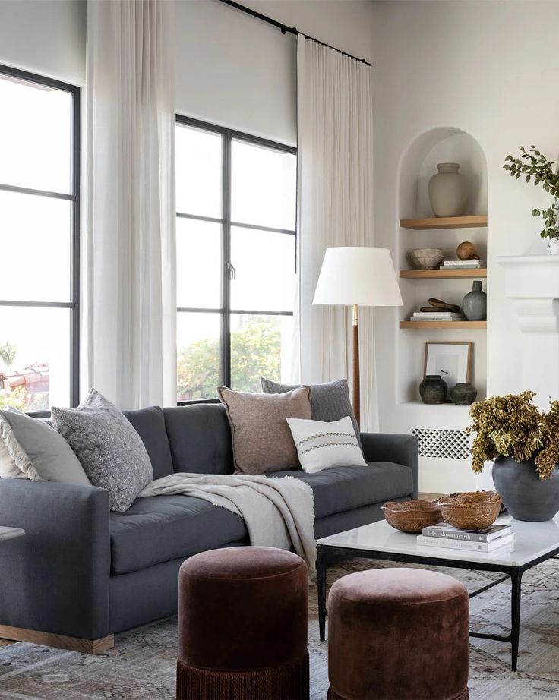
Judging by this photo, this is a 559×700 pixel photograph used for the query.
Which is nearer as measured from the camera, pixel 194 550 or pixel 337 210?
pixel 194 550

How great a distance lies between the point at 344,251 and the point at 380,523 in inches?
95.9

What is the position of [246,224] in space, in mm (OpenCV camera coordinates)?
(-214, -816, 6223)

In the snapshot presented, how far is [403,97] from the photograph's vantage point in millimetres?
7152

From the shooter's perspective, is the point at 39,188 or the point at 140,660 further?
the point at 39,188

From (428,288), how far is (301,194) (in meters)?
1.50

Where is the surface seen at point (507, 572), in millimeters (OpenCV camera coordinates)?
(762, 742, 3203)

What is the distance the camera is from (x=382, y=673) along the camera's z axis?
2.58 metres

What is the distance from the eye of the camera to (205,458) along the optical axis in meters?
4.81

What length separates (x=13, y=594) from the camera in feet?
11.6

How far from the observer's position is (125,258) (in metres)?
4.95

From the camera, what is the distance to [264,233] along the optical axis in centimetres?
641

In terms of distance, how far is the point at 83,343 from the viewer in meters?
4.78

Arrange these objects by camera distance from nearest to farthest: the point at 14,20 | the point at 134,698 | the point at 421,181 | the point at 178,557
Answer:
the point at 134,698 → the point at 178,557 → the point at 14,20 → the point at 421,181

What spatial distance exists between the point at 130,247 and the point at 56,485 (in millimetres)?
1823

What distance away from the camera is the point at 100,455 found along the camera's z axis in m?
3.85

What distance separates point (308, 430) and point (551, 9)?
11.7ft

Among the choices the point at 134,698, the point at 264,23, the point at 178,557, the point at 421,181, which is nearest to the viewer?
the point at 134,698

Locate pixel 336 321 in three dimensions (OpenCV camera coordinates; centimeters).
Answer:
(39, -20, 665)

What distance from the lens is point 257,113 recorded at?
20.3 ft

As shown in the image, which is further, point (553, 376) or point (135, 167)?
point (553, 376)

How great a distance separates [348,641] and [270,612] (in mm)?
258

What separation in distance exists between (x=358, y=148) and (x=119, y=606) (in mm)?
4457
